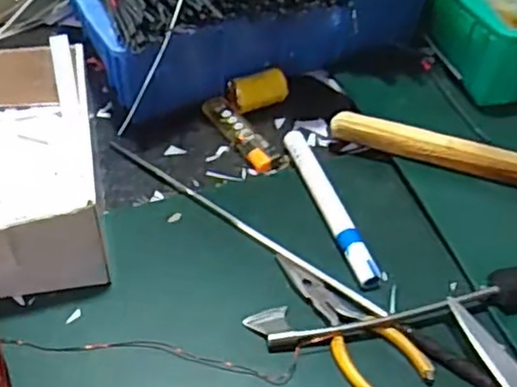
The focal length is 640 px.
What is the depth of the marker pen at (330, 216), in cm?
46.4
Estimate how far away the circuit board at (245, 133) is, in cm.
52.1
